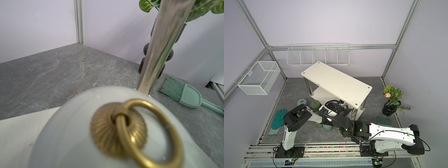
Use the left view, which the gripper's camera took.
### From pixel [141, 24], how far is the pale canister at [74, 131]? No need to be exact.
51 cm

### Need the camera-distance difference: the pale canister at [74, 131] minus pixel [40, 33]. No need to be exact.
-32 cm

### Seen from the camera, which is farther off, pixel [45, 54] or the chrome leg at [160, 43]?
pixel [45, 54]

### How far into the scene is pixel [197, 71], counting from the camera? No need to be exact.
44 cm

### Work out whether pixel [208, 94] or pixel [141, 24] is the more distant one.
pixel [141, 24]

